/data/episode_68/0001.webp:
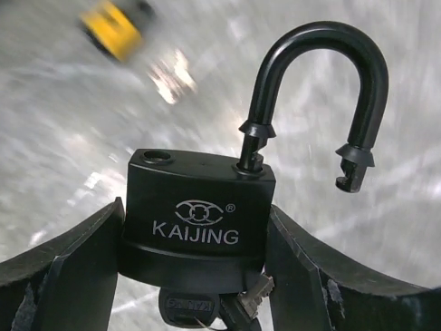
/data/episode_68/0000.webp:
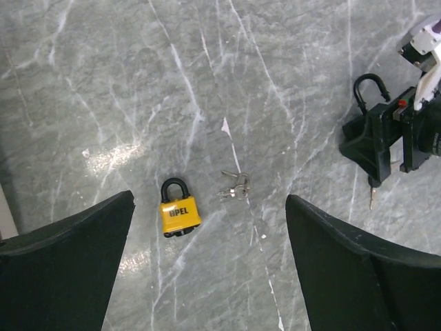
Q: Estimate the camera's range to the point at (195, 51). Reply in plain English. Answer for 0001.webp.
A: It's roughly 362 millimetres from the lens.
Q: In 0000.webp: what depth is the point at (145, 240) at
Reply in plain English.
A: The point at (145, 240) sits about 345 millimetres away.
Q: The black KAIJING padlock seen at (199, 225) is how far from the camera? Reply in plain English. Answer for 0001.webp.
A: About 126 millimetres.
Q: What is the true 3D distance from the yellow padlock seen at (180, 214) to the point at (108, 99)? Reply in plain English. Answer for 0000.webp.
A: 165 millimetres
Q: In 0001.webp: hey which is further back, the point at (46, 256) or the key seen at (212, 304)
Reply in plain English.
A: That's the key seen at (212, 304).
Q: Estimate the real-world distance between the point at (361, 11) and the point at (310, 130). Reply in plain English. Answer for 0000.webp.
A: Estimated: 196 millimetres.
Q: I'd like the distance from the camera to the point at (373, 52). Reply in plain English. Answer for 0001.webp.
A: Roughly 112 millimetres from the viewpoint.
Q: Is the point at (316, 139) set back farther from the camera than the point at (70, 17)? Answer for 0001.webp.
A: Nope
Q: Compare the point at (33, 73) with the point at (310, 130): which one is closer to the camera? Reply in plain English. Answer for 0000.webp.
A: The point at (33, 73), by the look of it.
